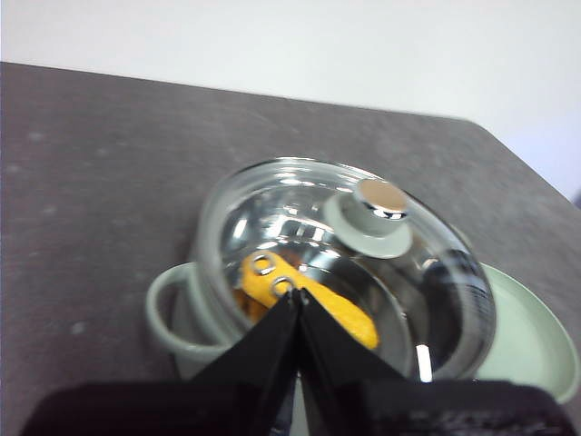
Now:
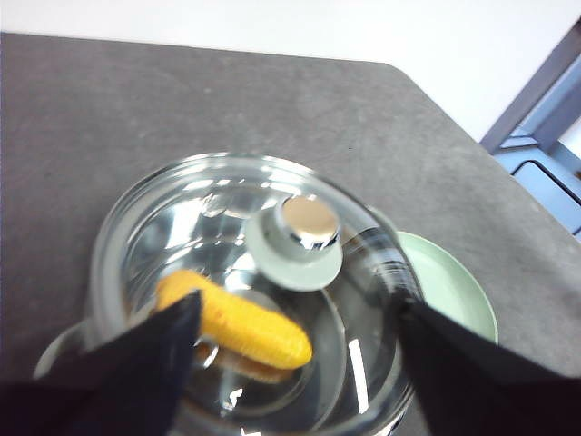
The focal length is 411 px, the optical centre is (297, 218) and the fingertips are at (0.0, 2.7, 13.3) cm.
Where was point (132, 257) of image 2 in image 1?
[227, 234]
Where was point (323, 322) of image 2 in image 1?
[388, 317]
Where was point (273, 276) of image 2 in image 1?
[348, 243]
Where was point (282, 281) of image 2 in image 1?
[356, 247]
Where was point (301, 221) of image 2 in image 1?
[375, 199]
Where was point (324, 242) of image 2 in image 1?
[394, 214]
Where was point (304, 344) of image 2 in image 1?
[370, 329]
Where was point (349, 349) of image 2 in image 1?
[415, 350]
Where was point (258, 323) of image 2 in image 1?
[328, 302]
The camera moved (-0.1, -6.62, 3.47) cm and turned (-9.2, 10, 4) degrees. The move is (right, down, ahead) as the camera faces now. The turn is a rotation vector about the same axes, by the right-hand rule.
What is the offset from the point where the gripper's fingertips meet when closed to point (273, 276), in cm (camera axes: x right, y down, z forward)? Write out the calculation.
In image 1: (348, 243)
Lens distortion: small
Corrected for the turn = (348, 243) rotated by (9.2, -10, -4) degrees = (275, 176)
Disparity in y = 176 − 276 = -100 px
Pixels from centre = 176 − 218 = -42 px
Depth = (focal length × move down − pixels from centre × move ahead) ÷ disparity = (411 × (-6.62) − (-42) × 3.47) ÷ (-100) = (-2720.82 − (-145.74)) ÷ (-100) = -2575.08 ÷ (-100) = 25.8 cm
Right of the camera = (x − centre x) × depth ÷ focal length = (273 − 297) × 25.8 ÷ 411 = -1.5 cm
Down from the camera = (y − centre y) × depth ÷ focal length = (276 − 218) × 25.8 ÷ 411 = 3.6 cm
From the fingertips = (right, down, depth) − fingertips = (-1.5, 3.6, 25.8) − (0.0, 2.7, 13.3) = (-1.5, 0.9, 12.5) cm
If I closed now, would that point be between the fingertips? no
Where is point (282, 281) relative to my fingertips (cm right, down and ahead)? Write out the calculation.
In image 1: (356, 247)
Lens distortion: small
Corrected for the turn = (356, 247) rotated by (9.2, -10, -4) degrees = (283, 179)
Disparity in y = 179 − 281 = -102 px
Pixels from centre = 179 − 218 = -39 px
Depth = (focal length × move down − pixels from centre × move ahead) ÷ disparity = (411 × (-6.62) − (-39) × 3.47) ÷ (-102) = (-2720.82 − (-135.33)) ÷ (-102) = -2585.49 ÷ (-102) = 25.3 cm
Right of the camera = (x − centre x) × depth ÷ focal length = (282 − 297) × 25.3 ÷ 411 = -0.9 cm
Down from the camera = (y − centre y) × depth ÷ focal length = (281 − 218) × 25.3 ÷ 411 = 3.9 cm
From the fingertips = (right, down, depth) − fingertips = (-0.9, 3.9, 25.3) − (0.0, 2.7, 13.3) = (-0.9, 1.2, 12.0) cm
If I closed now, would that point be between the fingertips? no
